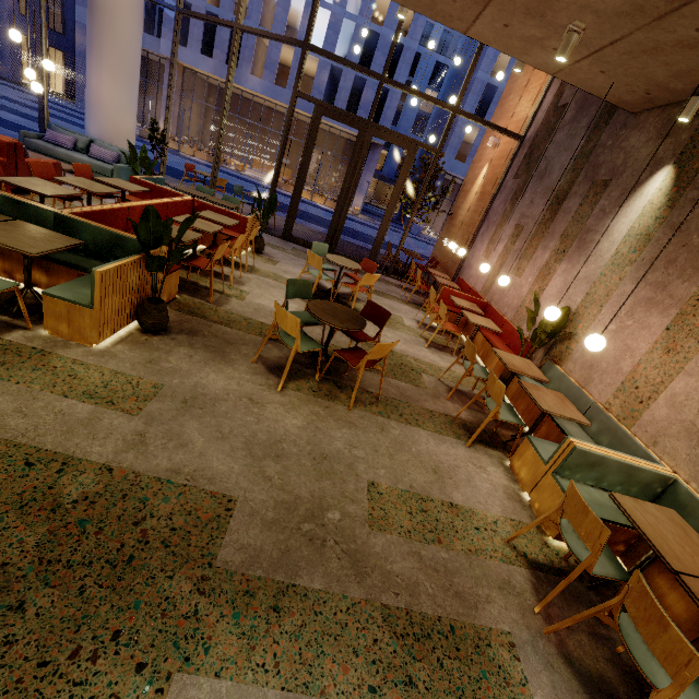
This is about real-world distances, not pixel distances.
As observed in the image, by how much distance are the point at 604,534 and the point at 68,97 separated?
5165 cm

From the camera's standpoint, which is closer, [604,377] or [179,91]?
[604,377]

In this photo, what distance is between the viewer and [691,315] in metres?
3.81

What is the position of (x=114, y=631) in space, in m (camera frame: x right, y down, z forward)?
(-1.13, 1.36, 1.68)

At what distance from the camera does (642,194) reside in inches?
195

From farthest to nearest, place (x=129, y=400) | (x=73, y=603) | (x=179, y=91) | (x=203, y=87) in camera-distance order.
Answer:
(x=203, y=87), (x=179, y=91), (x=129, y=400), (x=73, y=603)

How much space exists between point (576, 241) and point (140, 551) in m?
7.14

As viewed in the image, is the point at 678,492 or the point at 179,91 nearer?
the point at 678,492

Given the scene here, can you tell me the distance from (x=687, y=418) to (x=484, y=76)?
3401 centimetres

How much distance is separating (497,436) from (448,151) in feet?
106

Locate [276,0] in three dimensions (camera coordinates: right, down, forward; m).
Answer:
(-5.88, -28.25, 28.30)

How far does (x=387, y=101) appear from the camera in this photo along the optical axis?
2873cm

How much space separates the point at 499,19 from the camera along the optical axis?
4.53 m

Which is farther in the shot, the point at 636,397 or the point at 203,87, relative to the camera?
the point at 203,87

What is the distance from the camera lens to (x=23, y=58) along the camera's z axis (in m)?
34.2

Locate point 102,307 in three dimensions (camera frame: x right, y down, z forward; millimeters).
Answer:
(-2323, -395, 3281)

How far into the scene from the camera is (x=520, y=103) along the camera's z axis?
1026 centimetres

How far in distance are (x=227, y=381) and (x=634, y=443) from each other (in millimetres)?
4502

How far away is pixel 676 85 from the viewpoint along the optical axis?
4.48m

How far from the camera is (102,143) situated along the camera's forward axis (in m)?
9.10

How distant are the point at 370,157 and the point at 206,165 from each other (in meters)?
14.3

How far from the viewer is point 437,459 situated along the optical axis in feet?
12.2

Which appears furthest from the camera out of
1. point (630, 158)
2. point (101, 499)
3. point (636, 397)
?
point (630, 158)
